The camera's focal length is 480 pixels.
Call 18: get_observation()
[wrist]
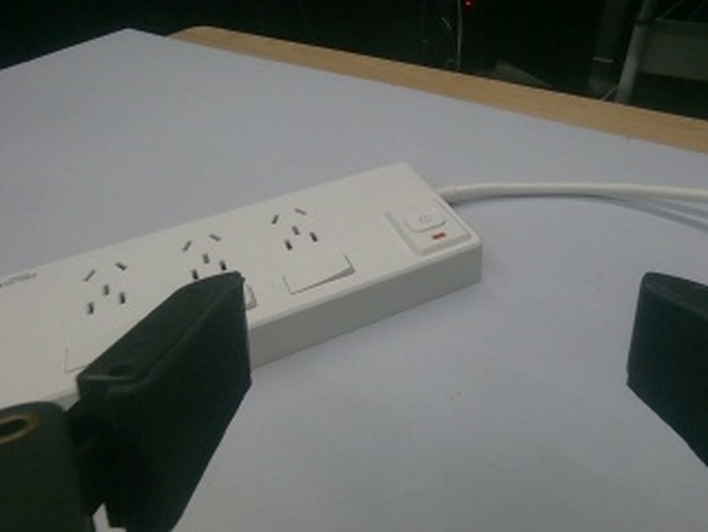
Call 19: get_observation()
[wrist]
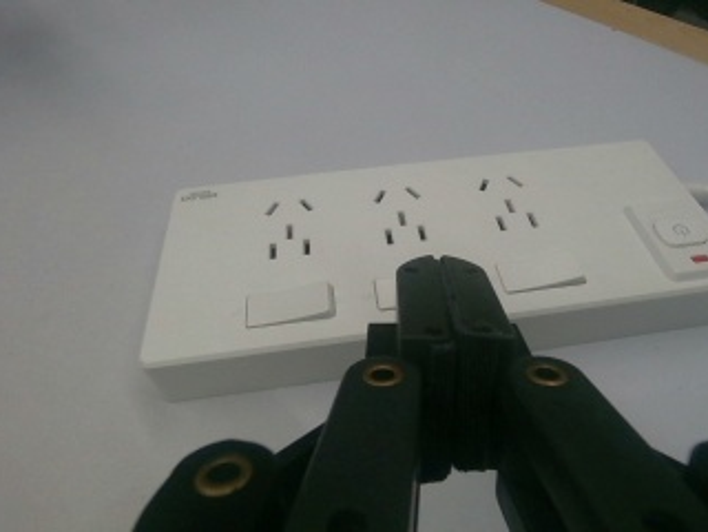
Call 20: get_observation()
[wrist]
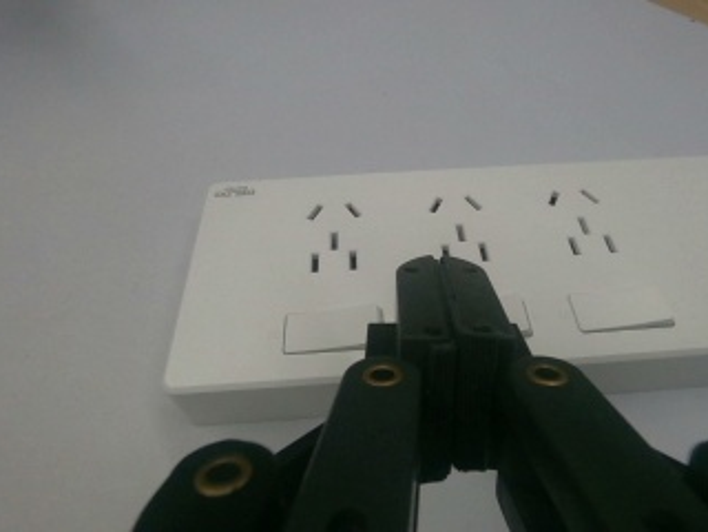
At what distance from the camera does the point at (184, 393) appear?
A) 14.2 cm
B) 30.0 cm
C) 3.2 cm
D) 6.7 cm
A)

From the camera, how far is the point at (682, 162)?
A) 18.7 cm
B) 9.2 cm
A)

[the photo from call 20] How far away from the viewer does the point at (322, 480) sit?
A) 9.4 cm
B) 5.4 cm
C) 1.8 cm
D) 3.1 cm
B)

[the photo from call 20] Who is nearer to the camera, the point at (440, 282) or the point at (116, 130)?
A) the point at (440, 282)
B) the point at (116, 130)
A)

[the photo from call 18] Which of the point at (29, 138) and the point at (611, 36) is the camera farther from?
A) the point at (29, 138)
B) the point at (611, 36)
B)

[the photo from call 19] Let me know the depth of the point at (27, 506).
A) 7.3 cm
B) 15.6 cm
B)

